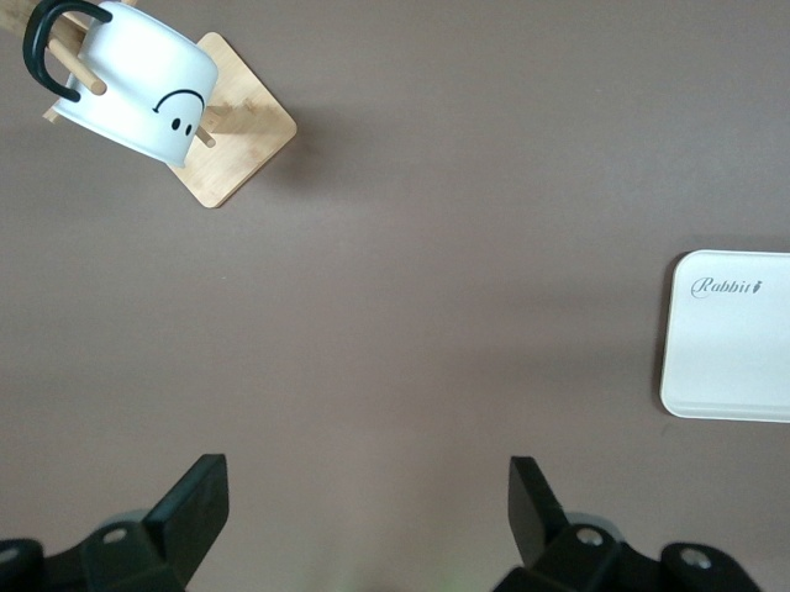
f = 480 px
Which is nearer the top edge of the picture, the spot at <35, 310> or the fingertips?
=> The spot at <35, 310> is closer to the top edge than the fingertips.
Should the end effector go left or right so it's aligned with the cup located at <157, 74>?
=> Should be left.
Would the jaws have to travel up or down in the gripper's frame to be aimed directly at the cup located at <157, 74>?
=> It's up in the gripper's frame.
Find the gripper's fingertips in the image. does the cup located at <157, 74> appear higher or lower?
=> The cup located at <157, 74> is higher in the image.
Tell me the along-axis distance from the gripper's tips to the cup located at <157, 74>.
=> Still 0.184 metres.
